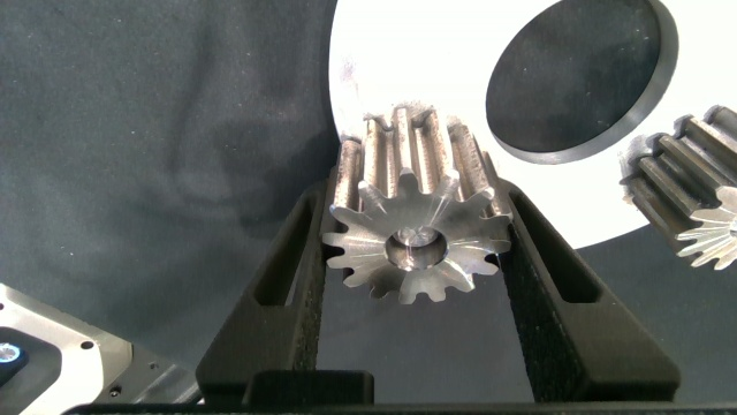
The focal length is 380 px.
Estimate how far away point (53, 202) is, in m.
0.135
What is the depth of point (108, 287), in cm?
16.7
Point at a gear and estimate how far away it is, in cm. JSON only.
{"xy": [426, 218], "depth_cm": 9.3}
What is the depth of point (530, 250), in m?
0.088
